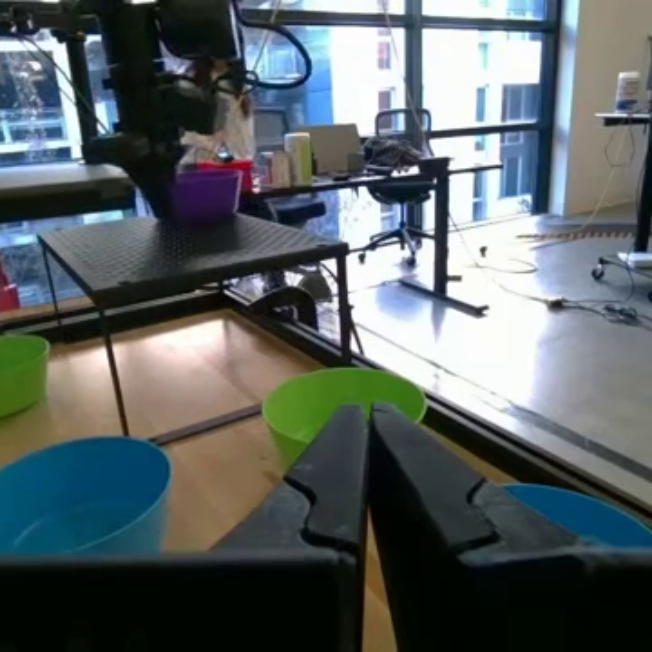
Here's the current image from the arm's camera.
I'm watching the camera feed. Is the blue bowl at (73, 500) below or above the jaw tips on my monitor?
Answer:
below
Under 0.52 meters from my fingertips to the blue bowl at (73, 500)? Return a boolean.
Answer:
true
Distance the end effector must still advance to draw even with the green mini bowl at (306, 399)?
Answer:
33.2 centimeters
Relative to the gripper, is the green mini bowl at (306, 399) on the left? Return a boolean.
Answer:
true
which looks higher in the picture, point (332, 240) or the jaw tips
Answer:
point (332, 240)
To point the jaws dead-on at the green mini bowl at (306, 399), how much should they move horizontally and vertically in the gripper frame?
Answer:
left by 1.7 centimeters and down by 16.6 centimeters
